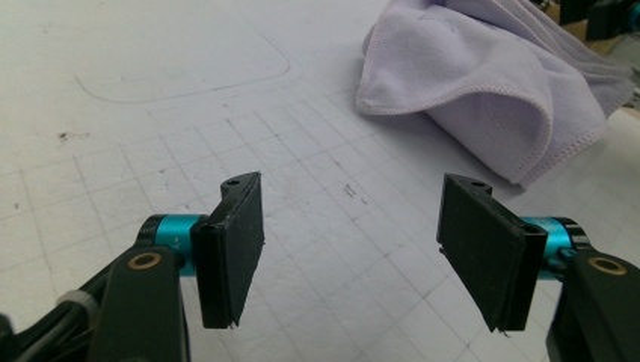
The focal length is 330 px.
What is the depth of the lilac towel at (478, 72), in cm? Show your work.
True size ≈ 16.4 cm
Edge pixels: (377, 24), (603, 131)
Size in pixels = √((603 - 377)² + (131 - 24)²) = 250 px
Depth = focal length × true size / size in pixels = 330 × 16.4 / 250 = 21.6 cm
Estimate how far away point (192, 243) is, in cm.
6.8
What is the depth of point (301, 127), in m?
0.21
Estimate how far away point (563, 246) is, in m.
0.07
